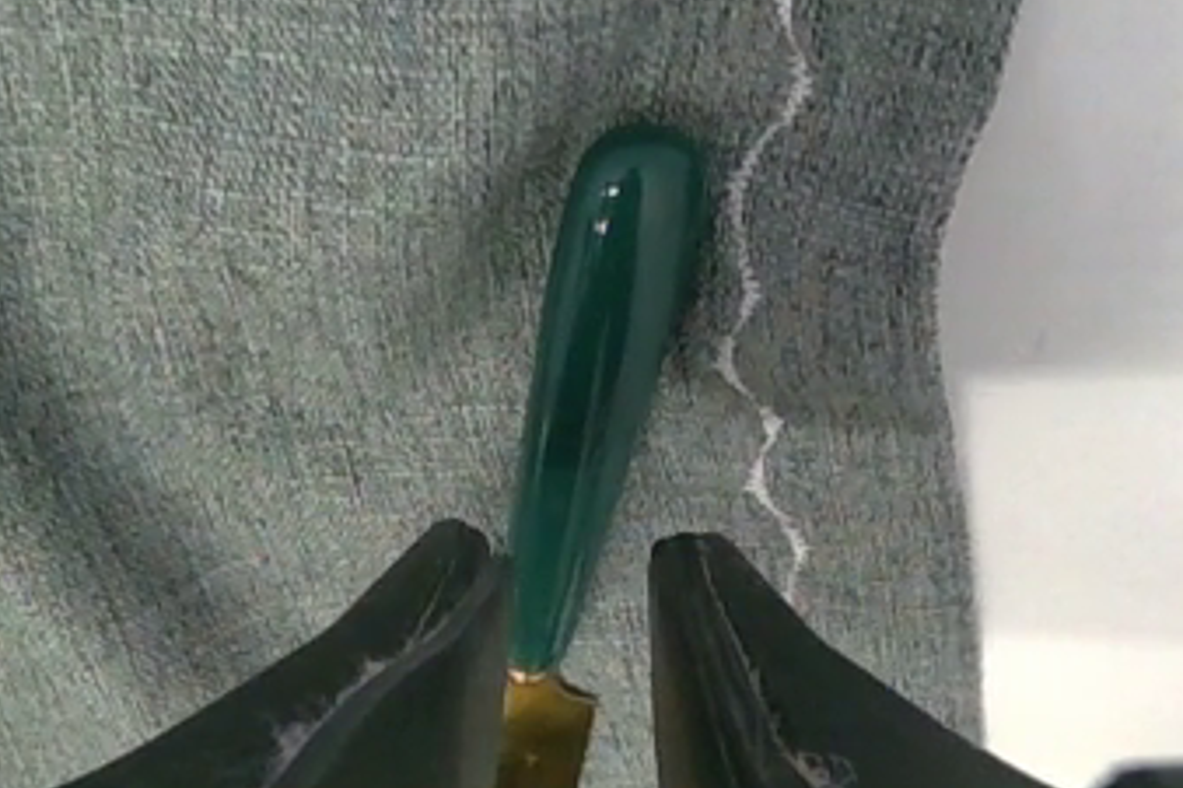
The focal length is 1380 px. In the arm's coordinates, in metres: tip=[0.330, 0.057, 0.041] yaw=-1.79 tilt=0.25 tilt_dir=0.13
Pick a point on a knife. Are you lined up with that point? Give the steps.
Knife: pixel (600, 341)
Going straight down, the gripper lands at: (587, 462)
Gap right in the picture ≈ 0.001 m
Gap up in the picture ≈ 0.017 m
Picture right, in the arm's axes = (cos(yaw), sin(yaw)) = (cos(-1.79), sin(-1.79)) = (-0.217, -0.976)
Picture up, in the arm's axes = (-sin(yaw), cos(yaw)) = (0.976, -0.217)
Move = gap right × picture right + gap up × picture up = 0.001 × (-0.217, -0.976) + 0.017 × (0.976, -0.217) = (0.016, -0.005) m
Target = tip + move = (0.330, 0.057) + (0.016, -0.005) = (0.346, 0.052) m
Length of the move = √(0.016² + (-0.005)²) = 0.017 m
Lined up (within 0.02 m)? 0.017 < 0.02, so yes
